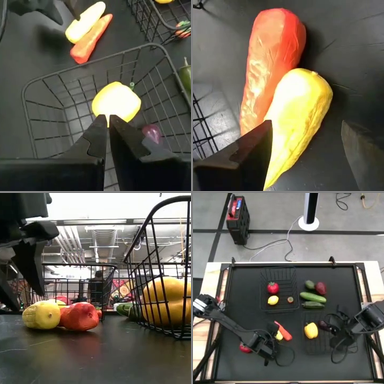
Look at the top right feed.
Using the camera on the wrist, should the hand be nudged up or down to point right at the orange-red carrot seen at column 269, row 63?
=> up
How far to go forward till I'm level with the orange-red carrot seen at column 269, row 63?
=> 2.3 centimeters
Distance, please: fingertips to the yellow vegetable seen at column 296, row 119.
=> 0.9 centimeters
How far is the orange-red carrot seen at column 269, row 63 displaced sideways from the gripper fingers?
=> left by 2.6 centimeters
